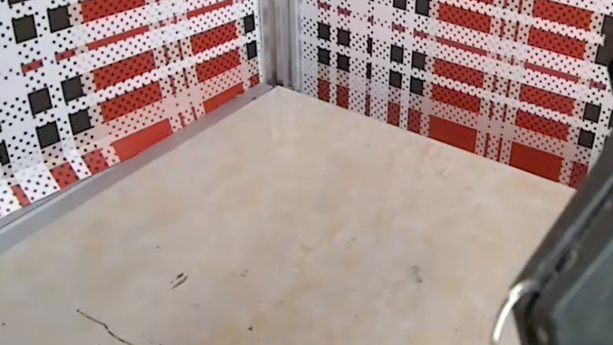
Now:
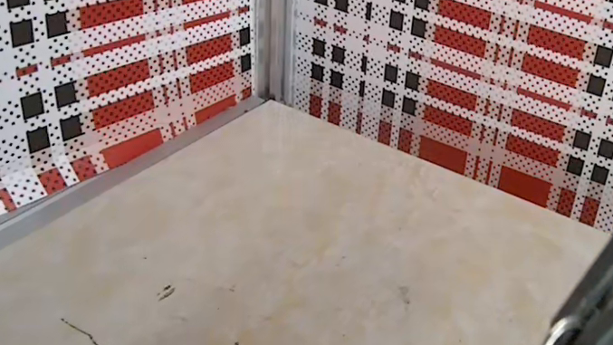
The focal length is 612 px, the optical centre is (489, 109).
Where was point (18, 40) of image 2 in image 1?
[21, 36]
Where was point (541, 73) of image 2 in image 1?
[549, 46]
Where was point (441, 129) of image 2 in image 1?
[450, 108]
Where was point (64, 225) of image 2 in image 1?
[78, 218]
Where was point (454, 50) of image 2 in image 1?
[460, 27]
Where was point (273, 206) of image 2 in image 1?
[283, 191]
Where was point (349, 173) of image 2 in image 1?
[359, 155]
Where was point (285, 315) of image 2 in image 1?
[297, 298]
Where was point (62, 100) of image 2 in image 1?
[69, 94]
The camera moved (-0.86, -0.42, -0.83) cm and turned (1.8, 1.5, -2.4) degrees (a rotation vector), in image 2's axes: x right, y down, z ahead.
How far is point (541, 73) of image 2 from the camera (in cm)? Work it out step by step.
Match in image 1: (549, 46)
Lens distortion: small
With the camera's turn undone = (549, 46) rotated by (-1.8, -1.5, 2.4) degrees = (535, 68)
Shift in x = 535 - 541 = -6 px, too small to triangulate
Depth: about 71.1 cm
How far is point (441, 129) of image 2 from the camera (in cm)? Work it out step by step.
Match in image 1: (450, 108)
Lens distortion: small
With the camera's turn undone = (450, 108) rotated by (-1.8, -1.5, 2.4) degrees = (434, 125)
Shift in x = 434 - 441 = -7 px, too small to triangulate
Depth: about 78.9 cm
